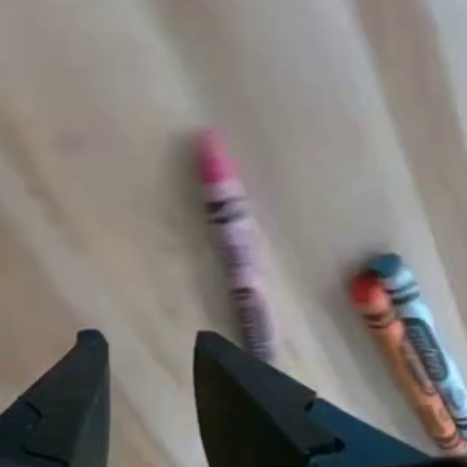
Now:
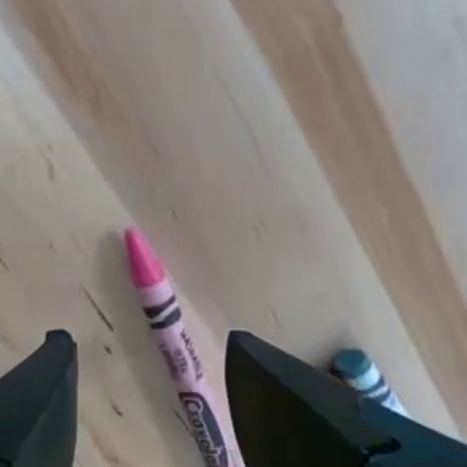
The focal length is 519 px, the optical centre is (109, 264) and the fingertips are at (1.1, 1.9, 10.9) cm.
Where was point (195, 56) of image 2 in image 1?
out of view
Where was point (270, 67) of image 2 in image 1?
out of view
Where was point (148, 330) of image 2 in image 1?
[208, 225]
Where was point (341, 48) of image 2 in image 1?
out of view
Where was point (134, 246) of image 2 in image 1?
[206, 148]
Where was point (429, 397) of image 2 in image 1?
[445, 298]
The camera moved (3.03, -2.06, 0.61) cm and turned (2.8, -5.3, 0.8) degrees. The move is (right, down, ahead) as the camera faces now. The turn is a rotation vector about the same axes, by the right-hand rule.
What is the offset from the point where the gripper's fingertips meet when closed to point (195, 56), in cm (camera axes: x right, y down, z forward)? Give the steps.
Match in image 1: out of view, so can't triangulate
Depth ≈ 11.3 cm
Right of the camera = (x - centre x) × depth / focal length = (195 - 109) × 11.3 / 519 = 1.9 cm
Down from the camera = (y - centre y) × depth / focal length = (56 - 264) × 11.3 / 519 = -4.5 cm
Offset = (right, down, depth) - fingertips = (1.9, -4.5, 11.3) - (1.1, 1.9, 10.9) = (0.8, -6.4, 0.4) cm
Between the fingers? no
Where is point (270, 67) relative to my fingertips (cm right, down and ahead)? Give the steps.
Match in image 1: out of view, so can't triangulate
Depth ≈ 11.4 cm
Right of the camera = (x - centre x) × depth / focal length = (270 - 109) × 11.4 / 519 = 3.5 cm
Down from the camera = (y - centre y) × depth / focal length = (67 - 264) × 11.4 / 519 = -4.3 cm
Offset = (right, down, depth) - fingertips = (3.5, -4.3, 11.4) - (1.1, 1.9, 10.9) = (2.4, -6.2, 0.5) cm
Between the fingers? no
